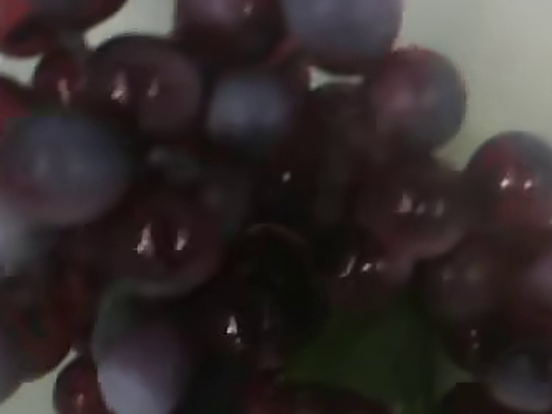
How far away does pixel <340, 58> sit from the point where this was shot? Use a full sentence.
The camera is separated from pixel <340, 58> by 13.0 centimeters.
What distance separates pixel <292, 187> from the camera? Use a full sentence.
Along the camera's viewing axis, pixel <292, 187> is 14.2 centimeters out.
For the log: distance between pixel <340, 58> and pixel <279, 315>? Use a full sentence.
Between pixel <340, 58> and pixel <279, 315>, the distance is 4.5 centimeters.
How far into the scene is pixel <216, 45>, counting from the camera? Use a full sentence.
The z-distance from the camera to pixel <216, 45> is 13.9 centimeters.
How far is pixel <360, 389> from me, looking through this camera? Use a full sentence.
The scene depth at pixel <360, 389> is 15.1 centimeters.
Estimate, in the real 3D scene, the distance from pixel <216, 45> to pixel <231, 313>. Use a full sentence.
The Euclidean distance from pixel <216, 45> to pixel <231, 313> measures 4.5 centimeters.
